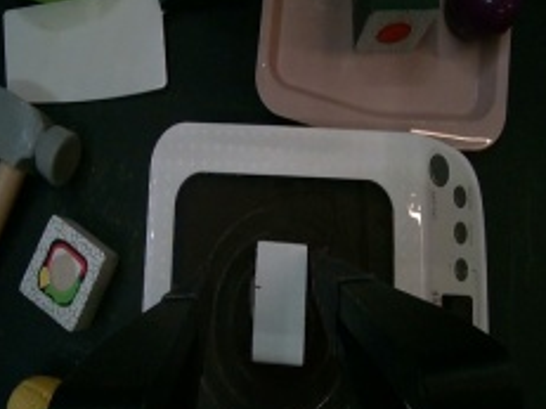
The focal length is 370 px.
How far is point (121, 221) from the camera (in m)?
0.222
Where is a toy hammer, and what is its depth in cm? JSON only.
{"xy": [13, 138], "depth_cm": 20.5}
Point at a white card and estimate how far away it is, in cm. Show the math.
Pixel: (91, 43)
Edges: (5, 63), (163, 34)
Size in pixels = sqrt((163 - 5)^2 + (63 - 34)^2) = 161 px
Physical size: about 10.3 cm
Distance from the camera = focal length * physical size / size in pixels = 370 * 10.3 / 161 = 23.7 cm
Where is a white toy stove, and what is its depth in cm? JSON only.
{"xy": [424, 173], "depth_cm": 18.5}
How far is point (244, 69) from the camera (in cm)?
22.7
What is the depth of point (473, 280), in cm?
18.8
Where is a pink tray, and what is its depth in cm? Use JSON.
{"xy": [308, 57], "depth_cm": 22.6}
